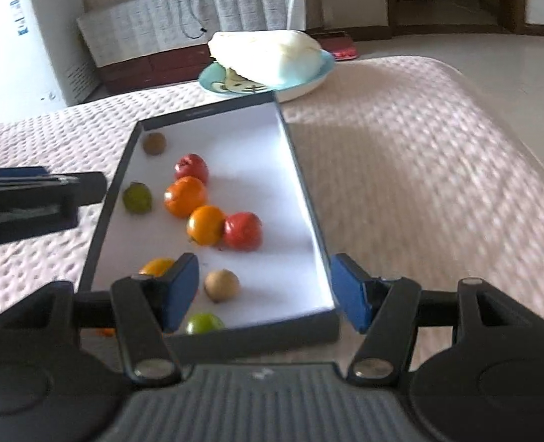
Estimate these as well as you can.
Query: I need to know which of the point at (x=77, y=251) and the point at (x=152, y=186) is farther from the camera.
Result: point at (x=152, y=186)
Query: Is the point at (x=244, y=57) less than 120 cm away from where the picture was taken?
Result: yes
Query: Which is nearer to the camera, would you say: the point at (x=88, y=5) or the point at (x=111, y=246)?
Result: point at (x=111, y=246)
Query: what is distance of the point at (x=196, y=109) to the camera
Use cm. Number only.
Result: 42.4
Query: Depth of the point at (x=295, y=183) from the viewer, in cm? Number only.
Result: 35.5
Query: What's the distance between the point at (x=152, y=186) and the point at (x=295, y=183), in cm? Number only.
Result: 15.2
